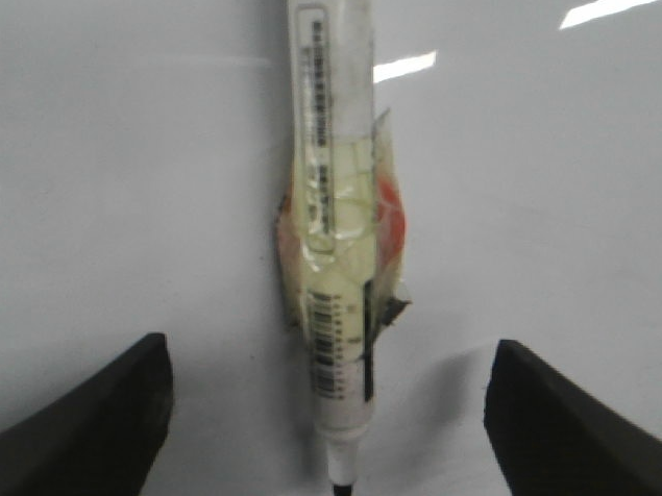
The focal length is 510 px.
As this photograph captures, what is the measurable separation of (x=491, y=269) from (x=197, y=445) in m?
0.088

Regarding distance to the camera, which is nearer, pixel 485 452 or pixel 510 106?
pixel 510 106

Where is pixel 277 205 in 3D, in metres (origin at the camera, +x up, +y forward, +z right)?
(0.010, 0.119, -0.012)

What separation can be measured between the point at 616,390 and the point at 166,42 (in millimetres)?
153

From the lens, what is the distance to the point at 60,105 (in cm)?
10.5

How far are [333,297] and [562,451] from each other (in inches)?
1.82

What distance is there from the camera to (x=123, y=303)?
0.391 ft

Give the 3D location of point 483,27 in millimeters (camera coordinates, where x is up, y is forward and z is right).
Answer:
(51, 118, 35)

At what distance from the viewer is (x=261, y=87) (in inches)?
4.37

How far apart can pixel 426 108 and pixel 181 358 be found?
84mm

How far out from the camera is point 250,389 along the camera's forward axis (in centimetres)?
13.1

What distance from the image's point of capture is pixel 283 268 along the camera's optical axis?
0.113 m

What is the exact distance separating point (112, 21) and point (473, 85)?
0.080m

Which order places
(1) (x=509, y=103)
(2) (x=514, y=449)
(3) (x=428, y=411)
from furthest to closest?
(3) (x=428, y=411) → (1) (x=509, y=103) → (2) (x=514, y=449)

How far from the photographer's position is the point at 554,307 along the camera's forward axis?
0.142m

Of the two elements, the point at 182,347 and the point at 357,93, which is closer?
the point at 357,93

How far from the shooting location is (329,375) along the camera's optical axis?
107 millimetres

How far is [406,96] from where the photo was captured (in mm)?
118

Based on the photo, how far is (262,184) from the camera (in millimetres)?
117

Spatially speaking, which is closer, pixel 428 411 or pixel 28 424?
pixel 28 424

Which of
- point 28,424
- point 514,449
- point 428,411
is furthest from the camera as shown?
point 428,411

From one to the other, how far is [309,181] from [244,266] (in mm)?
36

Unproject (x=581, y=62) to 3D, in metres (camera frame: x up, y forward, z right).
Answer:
(0.045, 0.125, 0.061)
